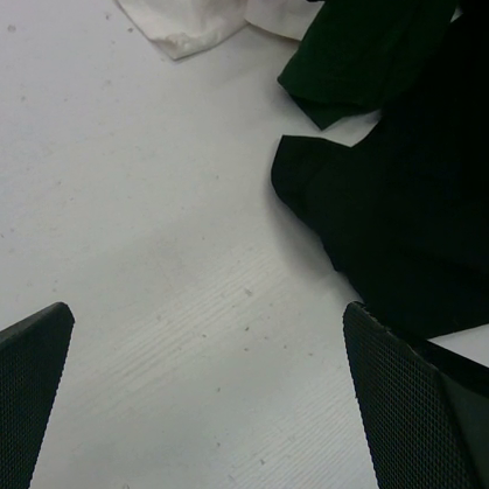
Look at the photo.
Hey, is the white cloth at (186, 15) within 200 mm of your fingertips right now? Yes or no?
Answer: No
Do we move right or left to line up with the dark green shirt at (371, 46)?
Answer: Right
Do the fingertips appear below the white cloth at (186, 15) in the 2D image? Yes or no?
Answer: Yes
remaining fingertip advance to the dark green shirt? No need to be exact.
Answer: 293 mm
